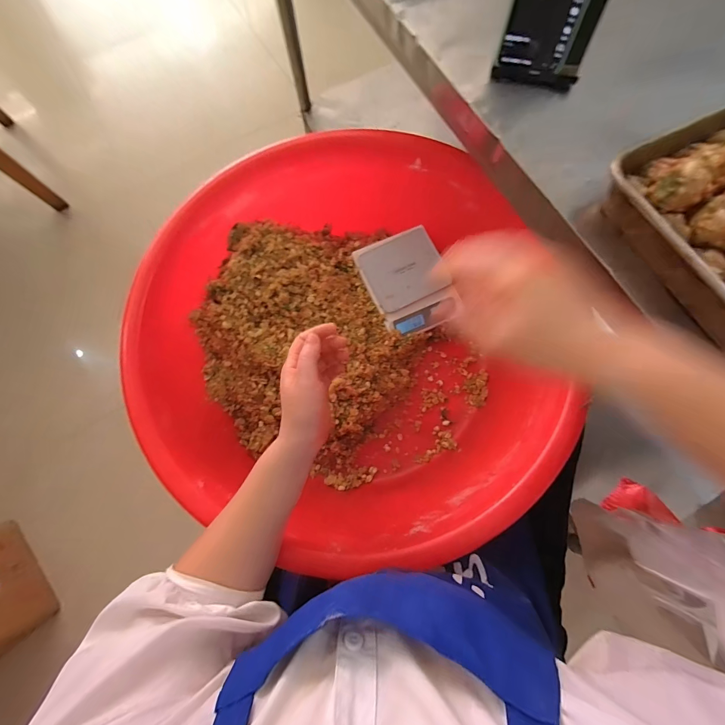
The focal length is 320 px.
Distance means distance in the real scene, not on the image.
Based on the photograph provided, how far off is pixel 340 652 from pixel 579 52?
0.62 m

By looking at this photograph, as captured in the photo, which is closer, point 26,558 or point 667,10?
point 667,10

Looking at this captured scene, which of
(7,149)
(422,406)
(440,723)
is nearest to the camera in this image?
(440,723)

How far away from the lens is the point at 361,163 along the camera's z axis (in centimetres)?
58.1

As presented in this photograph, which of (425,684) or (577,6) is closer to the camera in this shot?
(425,684)

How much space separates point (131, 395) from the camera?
41.9cm

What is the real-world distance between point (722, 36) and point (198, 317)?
3.556ft

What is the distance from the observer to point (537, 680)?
0.18 metres

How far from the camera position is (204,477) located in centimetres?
41.6

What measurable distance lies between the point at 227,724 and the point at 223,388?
0.43 metres

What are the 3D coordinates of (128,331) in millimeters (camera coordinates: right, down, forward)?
(-320, -42, 443)

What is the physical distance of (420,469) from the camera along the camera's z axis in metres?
0.57

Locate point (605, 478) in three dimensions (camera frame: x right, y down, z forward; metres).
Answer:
(0.647, 0.310, 0.861)

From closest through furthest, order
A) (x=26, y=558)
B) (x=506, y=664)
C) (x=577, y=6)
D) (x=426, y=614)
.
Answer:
(x=506, y=664) → (x=426, y=614) → (x=577, y=6) → (x=26, y=558)

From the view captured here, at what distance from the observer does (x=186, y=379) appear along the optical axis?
1.632 ft

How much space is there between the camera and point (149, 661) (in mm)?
246

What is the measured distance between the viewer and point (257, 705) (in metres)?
0.19

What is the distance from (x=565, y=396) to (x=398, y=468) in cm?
28.9

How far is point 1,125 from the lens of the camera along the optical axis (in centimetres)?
131.1

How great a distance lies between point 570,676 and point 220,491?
0.38 metres

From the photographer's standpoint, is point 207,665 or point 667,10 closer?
point 207,665

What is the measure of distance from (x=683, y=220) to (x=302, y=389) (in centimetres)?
39.3

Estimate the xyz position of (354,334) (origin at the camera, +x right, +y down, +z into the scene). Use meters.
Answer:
(-0.013, -0.049, 0.567)
